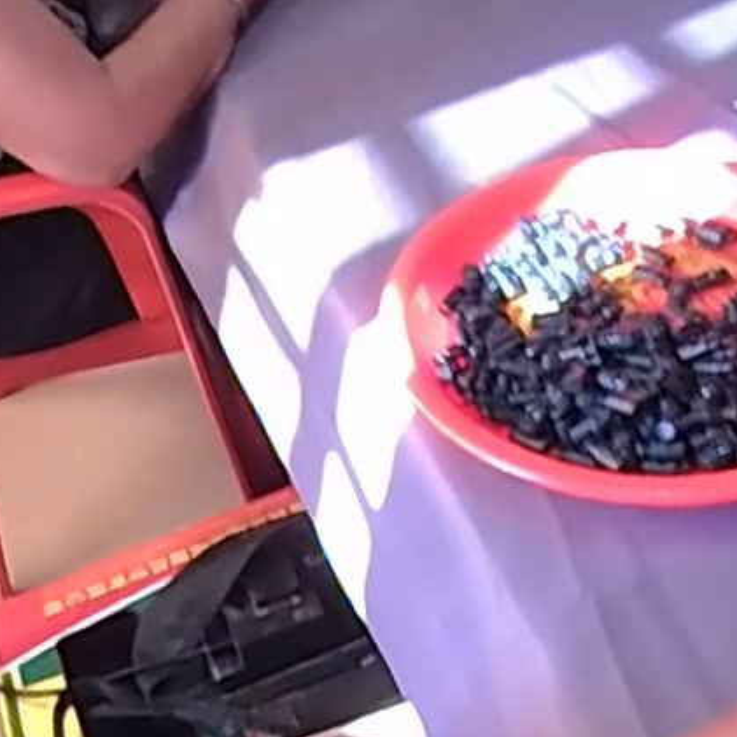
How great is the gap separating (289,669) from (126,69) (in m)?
0.521

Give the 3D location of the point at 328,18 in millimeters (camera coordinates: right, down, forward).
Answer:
(-34, -296, 935)

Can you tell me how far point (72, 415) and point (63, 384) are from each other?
0.053 metres

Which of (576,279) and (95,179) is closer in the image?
(576,279)

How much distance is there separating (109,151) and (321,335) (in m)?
0.257

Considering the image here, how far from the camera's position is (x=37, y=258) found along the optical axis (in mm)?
904

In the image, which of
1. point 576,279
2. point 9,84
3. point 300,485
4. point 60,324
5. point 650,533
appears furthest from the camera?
point 60,324

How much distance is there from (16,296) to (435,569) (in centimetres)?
54.0

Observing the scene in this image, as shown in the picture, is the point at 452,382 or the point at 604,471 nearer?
the point at 604,471

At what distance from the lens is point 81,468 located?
1358 mm

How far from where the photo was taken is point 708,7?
2.798 ft

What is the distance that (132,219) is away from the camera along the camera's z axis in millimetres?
881

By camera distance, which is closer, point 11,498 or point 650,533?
point 650,533

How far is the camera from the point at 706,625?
461mm

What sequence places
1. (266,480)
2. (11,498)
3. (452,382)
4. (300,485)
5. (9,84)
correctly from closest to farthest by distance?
(452,382) < (300,485) < (9,84) < (266,480) < (11,498)

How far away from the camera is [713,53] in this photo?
2.623 feet

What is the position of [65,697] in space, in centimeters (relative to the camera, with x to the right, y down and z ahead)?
(-25.4, 27.4, 95.1)

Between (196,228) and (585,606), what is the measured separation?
1.586 feet

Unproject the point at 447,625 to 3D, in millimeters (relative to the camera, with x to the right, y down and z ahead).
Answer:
(35, 116, 520)

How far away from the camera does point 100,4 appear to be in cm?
115.4

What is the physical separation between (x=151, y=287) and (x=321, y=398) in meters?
0.333

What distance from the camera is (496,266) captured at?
62.7cm

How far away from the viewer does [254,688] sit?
3.211 ft
